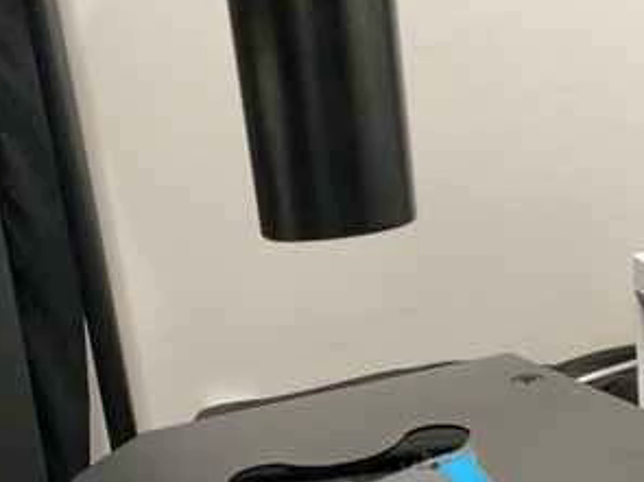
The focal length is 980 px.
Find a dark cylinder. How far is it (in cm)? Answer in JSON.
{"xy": [311, 11], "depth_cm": 24.0}
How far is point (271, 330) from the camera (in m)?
0.972
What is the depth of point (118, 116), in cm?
92.9
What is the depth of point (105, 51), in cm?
91.4
